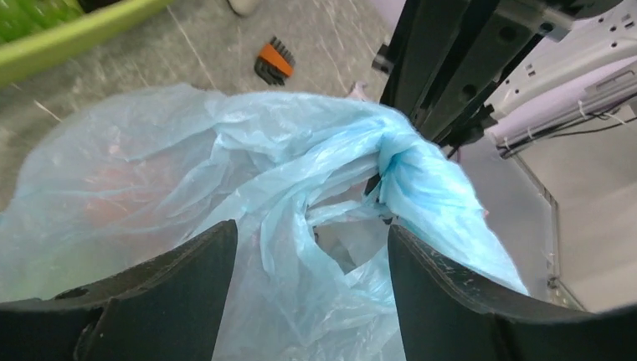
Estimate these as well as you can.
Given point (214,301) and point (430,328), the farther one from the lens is point (214,301).
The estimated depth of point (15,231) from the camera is 19.8cm.
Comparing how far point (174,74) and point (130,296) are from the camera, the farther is point (174,74).
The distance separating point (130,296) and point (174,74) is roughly 37.5cm.
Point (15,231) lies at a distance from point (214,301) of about 15.1cm.
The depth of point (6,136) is 28.6cm.
